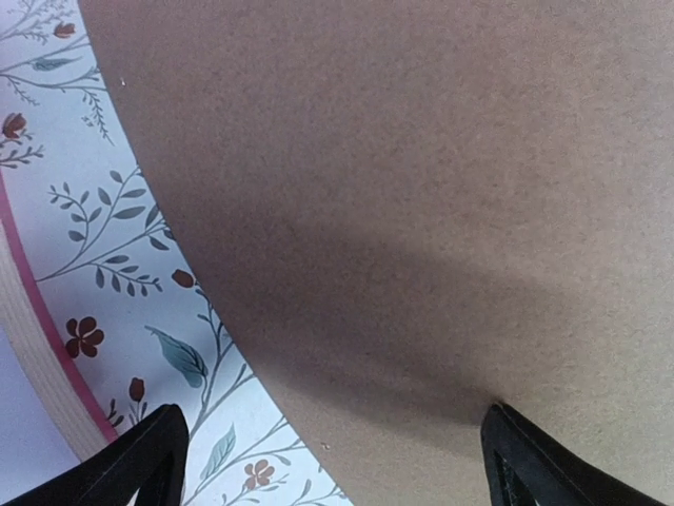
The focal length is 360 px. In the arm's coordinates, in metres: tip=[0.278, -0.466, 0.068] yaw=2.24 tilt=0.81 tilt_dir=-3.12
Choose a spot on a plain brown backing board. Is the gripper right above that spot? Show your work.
Plain brown backing board: at (415, 195)
Spot straight below the gripper: (259, 389)
Offset right in the picture ≈ 0.001 m
Offset up in the picture ≈ 0.059 m
Picture right, in the arm's axes = (cos(yaw), sin(yaw)) = (cos(2.24), sin(2.24)) = (-0.620, 0.784)
Picture up, in the arm's axes = (-sin(yaw), cos(yaw)) = (-0.784, -0.620)
Move = offset right × picture right + offset up × picture up = 0.001 × (-0.620, 0.784) + 0.059 × (-0.784, -0.620) = (-0.047, -0.036) m
New position = tip + move = (0.278, -0.466) + (-0.047, -0.036) = (0.231, -0.502) m
Length of the move = √((-0.047)² + (-0.036)²) = 0.059 m
Lined up (within 0.02 m)? 0.059 ≥ 0.02, so no
